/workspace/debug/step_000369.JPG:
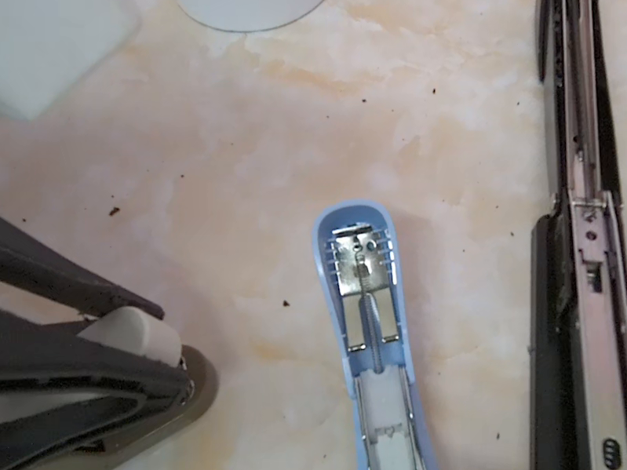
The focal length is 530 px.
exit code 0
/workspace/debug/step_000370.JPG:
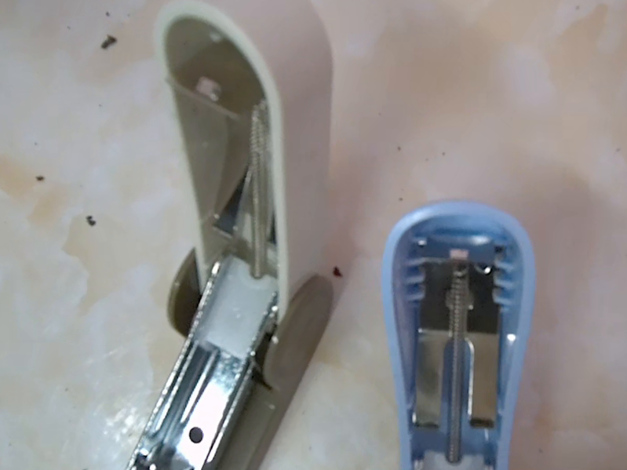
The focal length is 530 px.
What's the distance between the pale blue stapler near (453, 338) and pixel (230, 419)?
0.052 metres

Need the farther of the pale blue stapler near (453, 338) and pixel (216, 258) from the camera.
Pixel (216, 258)

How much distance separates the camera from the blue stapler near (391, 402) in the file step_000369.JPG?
0.168 metres

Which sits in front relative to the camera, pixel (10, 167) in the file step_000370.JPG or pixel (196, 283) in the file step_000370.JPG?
Pixel (196, 283) in the file step_000370.JPG

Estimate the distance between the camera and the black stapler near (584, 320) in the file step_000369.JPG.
0.153 metres

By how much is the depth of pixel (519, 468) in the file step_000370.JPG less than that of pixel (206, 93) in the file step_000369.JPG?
0.165 metres

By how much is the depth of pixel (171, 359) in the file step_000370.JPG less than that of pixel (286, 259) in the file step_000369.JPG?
0.076 metres

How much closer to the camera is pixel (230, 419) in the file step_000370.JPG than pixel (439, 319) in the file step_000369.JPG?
0.074 metres

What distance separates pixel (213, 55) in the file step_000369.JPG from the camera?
0.294 metres

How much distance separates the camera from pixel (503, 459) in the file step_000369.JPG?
0.163 metres

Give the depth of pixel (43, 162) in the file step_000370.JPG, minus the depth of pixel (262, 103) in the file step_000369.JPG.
-0.103 metres

